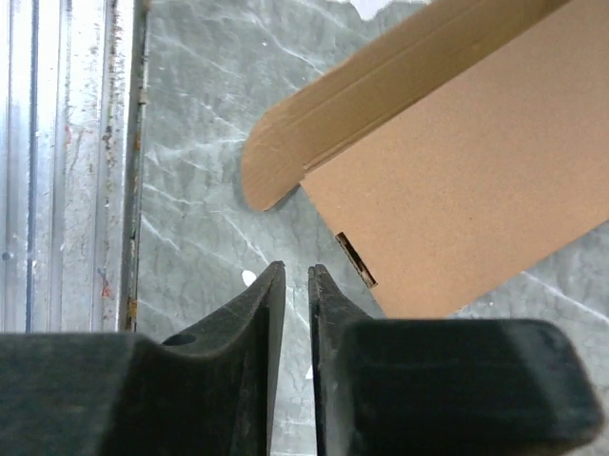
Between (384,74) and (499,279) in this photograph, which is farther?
(384,74)

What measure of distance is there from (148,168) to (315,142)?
106 mm

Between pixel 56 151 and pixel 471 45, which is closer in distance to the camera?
pixel 471 45

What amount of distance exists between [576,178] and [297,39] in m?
0.163

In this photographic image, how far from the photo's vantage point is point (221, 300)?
0.774 feet

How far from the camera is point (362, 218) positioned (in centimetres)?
17.2

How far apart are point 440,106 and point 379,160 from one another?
3.5 cm

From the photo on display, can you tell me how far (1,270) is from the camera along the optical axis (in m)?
0.242

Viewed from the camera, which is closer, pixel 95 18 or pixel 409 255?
pixel 409 255

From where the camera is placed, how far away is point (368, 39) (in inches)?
8.47

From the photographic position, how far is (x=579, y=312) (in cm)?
22.2

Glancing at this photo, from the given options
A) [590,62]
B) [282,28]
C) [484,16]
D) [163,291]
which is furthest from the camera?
[163,291]

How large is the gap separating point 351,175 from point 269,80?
9.2 cm

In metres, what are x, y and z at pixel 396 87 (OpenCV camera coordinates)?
(0.045, -0.074, 0.200)

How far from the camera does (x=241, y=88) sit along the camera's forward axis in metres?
0.223

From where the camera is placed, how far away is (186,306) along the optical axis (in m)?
0.238

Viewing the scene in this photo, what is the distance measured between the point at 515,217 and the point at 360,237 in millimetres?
71

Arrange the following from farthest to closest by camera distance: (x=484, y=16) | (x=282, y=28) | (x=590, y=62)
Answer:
(x=282, y=28) → (x=484, y=16) → (x=590, y=62)

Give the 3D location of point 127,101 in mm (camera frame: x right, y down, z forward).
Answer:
(-113, -76, 228)

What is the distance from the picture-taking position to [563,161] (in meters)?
0.164

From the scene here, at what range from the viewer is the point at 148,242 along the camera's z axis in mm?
236

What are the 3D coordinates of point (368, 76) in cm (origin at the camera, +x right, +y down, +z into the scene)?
(3.0, -7.7, 19.4)

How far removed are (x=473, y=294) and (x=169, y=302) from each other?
0.589 feet
